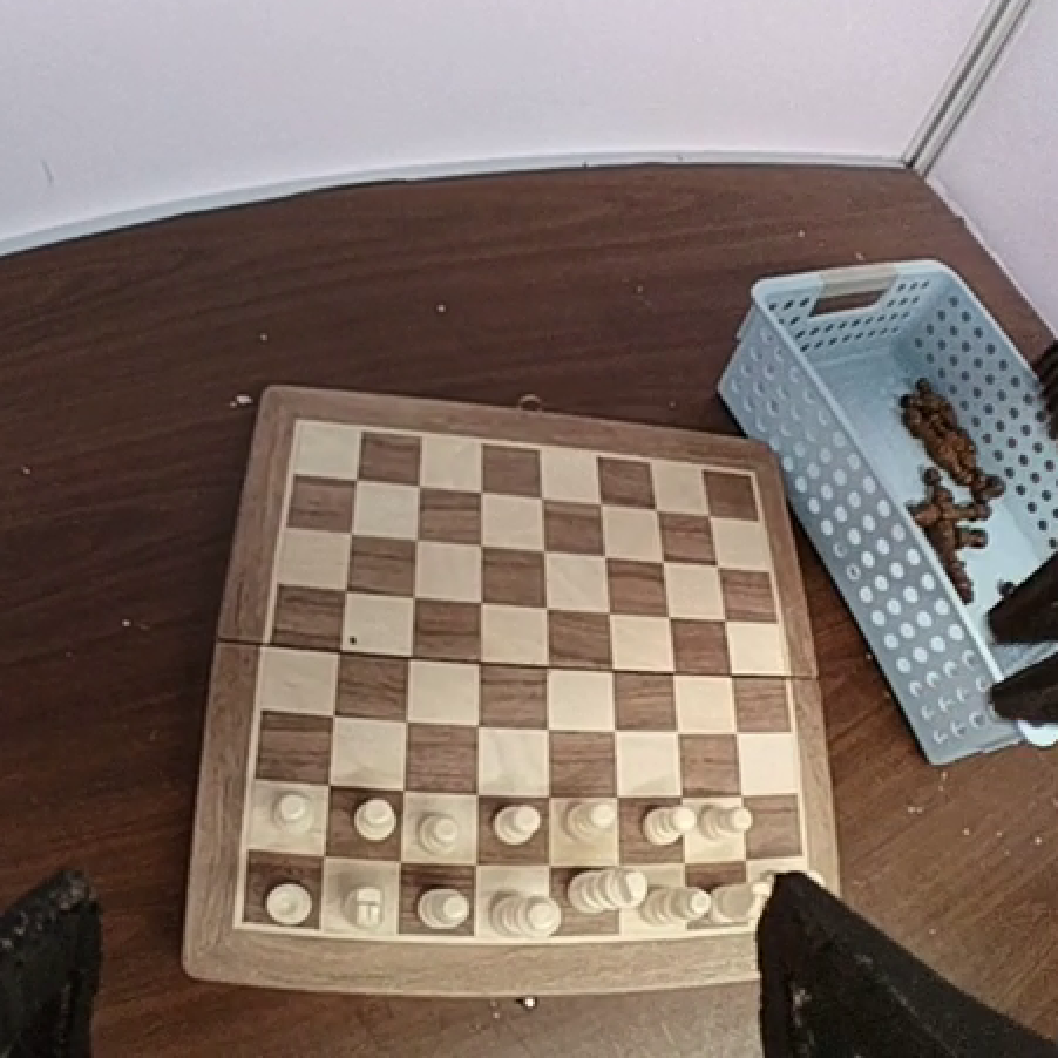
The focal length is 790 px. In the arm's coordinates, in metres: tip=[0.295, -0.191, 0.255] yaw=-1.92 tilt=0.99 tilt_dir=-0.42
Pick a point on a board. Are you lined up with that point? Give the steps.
Board: at (489, 611)
Going straight down, the gripper lands at: (368, 948)
Offset right in the picture ~ 0.050 m
Offset up in the picture ~ 0.149 m
Picture right, in the arm's axes = (cos(yaw), sin(yaw)) = (cos(-1.92), sin(-1.92)) = (-0.342, -0.940)
Picture up, in the arm's axes = (-sin(yaw), cos(yaw)) = (0.940, -0.342)
Move = offset right * picture right + offset up * picture up = 0.050 * (-0.342, -0.940) + 0.149 * (0.940, -0.342) = (0.123, -0.098) m
Target = tip + move = (0.295, -0.191) + (0.123, -0.098) = (0.418, -0.289) m
Length of the move = sqrt(0.123**2 + (-0.098)**2) = 0.157 m
Lined up (within 0.02 m)? 0.157 >= 0.02, so no
